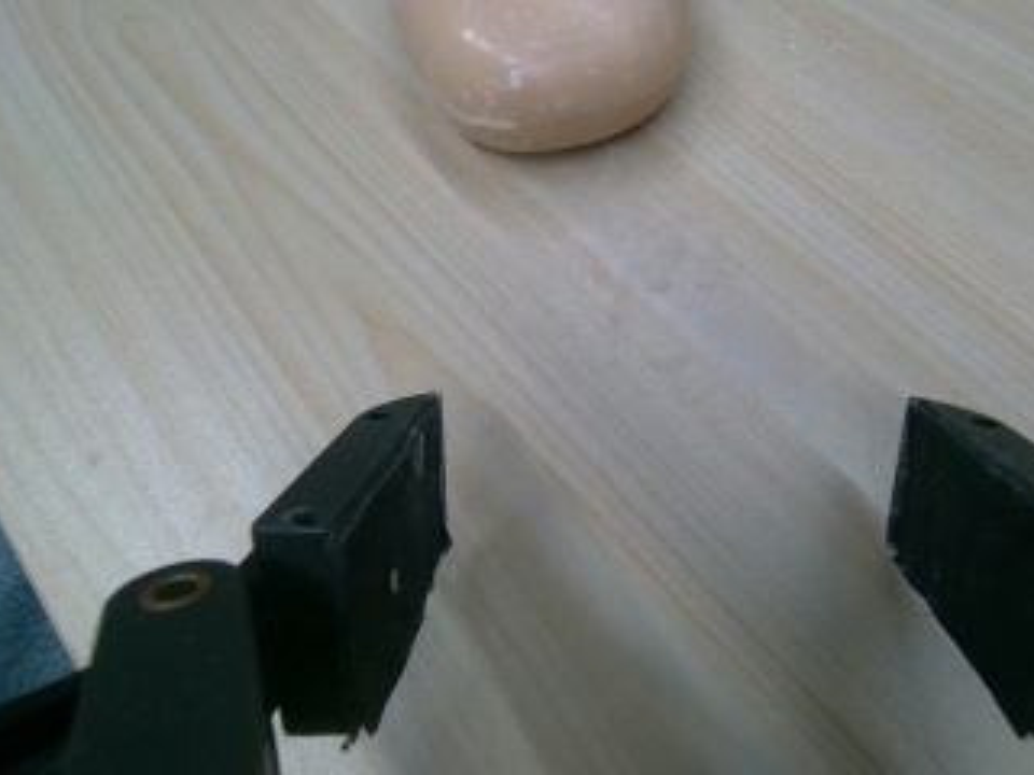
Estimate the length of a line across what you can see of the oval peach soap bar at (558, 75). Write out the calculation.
Real size ≈ 4.8 cm
Edge pixels: (428, 75), (680, 75)
Apparent size = 680 - 428 = 252 px
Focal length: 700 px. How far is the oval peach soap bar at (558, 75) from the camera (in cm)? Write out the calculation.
Distance from the camera = focal length × real size / apparent size = 700 × 4.8 / 252 = 13.3 cm
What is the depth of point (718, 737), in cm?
10.2
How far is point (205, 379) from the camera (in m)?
0.127
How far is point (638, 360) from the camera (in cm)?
12.5
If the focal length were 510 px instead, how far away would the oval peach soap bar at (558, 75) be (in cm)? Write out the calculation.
Distance from the camera = focal length × real size / apparent size = 510 × 4.8 / 252 = 9.7 cm
